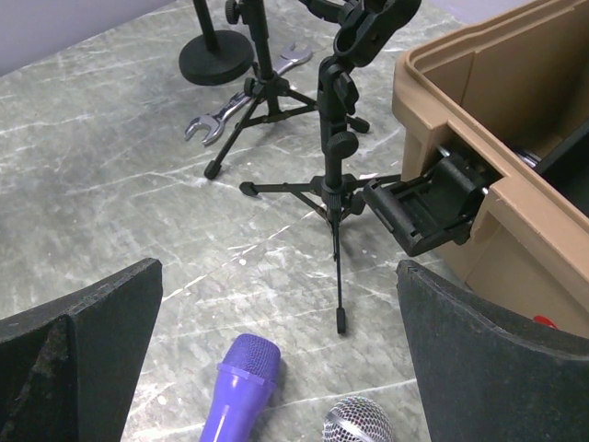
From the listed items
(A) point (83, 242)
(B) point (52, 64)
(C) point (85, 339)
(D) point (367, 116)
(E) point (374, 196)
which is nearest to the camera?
(C) point (85, 339)

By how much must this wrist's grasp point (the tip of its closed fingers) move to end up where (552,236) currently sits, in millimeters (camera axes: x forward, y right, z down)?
(49, 136, -10)

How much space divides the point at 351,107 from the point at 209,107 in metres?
0.332

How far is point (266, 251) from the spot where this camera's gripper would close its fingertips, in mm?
260

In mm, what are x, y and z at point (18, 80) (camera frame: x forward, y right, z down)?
(612, -429, -219)

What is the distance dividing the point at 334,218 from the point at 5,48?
0.644 metres

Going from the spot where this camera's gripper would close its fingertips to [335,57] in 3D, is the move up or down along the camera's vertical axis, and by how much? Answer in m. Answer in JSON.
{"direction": "up", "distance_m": 0.118}

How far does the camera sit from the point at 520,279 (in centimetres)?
27.3

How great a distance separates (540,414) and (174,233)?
406 millimetres

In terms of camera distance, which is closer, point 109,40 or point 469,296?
point 469,296

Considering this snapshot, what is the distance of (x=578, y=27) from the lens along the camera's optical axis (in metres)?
0.326

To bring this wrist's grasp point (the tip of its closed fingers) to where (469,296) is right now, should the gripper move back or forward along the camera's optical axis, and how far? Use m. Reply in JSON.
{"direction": "back", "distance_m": 0.044}

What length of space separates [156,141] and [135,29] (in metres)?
0.271

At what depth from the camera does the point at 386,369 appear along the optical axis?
1.104ft

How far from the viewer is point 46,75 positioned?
610mm

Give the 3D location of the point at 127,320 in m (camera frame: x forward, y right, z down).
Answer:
(0.119, -0.050, 0.030)

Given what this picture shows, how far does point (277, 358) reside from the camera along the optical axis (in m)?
0.319

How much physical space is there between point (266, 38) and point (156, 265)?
0.323 meters

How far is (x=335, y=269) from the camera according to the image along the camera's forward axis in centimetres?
39.0

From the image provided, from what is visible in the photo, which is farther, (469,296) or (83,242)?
(83,242)

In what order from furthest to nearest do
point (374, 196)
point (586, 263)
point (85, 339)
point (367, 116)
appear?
1. point (367, 116)
2. point (374, 196)
3. point (586, 263)
4. point (85, 339)

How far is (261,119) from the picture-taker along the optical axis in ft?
1.566

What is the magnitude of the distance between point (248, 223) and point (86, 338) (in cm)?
33.4

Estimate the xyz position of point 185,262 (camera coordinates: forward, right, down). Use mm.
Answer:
(410, -112, 43)

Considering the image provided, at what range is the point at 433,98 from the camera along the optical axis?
0.840ft

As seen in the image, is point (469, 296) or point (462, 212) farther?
point (462, 212)

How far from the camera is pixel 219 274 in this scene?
1.310 ft
